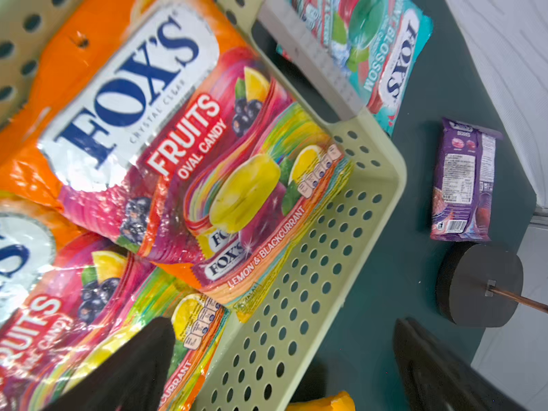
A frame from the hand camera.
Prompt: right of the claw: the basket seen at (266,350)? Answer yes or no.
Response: no

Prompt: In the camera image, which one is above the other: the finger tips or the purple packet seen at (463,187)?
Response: The purple packet seen at (463,187) appears above the finger tips in the camera image.

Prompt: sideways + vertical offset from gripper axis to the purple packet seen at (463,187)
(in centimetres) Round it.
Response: It's 25 centimetres to the right and 4 centimetres down.

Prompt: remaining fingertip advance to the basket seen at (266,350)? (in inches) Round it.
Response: It's 2 inches.

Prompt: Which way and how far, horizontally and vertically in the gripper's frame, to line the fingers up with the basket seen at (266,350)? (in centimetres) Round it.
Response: To center the basket seen at (266,350) on the tool axis, the gripper moves 1 centimetre to the left and 9 centimetres down.

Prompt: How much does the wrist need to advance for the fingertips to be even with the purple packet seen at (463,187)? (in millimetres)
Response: Approximately 234 millimetres.

